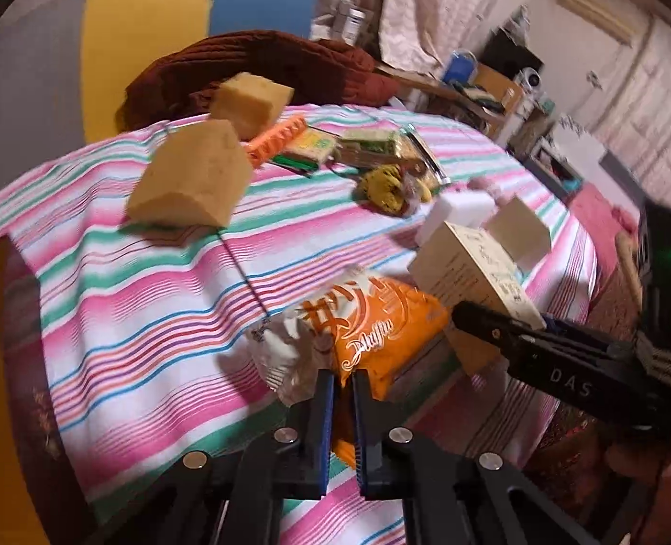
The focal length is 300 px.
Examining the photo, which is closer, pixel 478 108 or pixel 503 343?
pixel 503 343

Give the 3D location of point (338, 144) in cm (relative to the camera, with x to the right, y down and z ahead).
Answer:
(0.3, -15.9, 34.0)

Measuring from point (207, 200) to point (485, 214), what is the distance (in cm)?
25.9

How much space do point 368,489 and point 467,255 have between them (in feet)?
0.507

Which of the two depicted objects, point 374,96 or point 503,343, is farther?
point 374,96

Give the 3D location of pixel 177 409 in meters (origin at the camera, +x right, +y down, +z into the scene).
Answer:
(-0.086, 0.071, 0.128)

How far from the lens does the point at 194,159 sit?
17.3cm

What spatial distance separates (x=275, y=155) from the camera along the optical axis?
0.994 ft

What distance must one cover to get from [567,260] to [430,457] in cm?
51.3

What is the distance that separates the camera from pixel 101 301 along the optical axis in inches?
5.92

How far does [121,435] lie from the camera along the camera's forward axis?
0.109m

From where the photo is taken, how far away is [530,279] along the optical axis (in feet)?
1.007

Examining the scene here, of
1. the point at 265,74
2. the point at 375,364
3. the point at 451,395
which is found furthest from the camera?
the point at 265,74

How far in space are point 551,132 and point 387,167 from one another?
3.029 m

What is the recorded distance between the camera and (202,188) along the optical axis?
0.179m

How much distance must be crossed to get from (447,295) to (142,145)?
0.374m

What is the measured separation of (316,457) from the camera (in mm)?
67

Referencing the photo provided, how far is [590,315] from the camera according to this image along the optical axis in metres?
0.318

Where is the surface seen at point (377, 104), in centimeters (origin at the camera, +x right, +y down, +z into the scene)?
(10.2, -42.9, 65.5)

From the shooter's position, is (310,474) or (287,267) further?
(287,267)

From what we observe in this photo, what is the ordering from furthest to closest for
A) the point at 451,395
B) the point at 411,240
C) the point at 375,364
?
1. the point at 411,240
2. the point at 451,395
3. the point at 375,364

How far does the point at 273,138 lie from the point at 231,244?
125 mm

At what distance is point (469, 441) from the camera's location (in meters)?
0.163
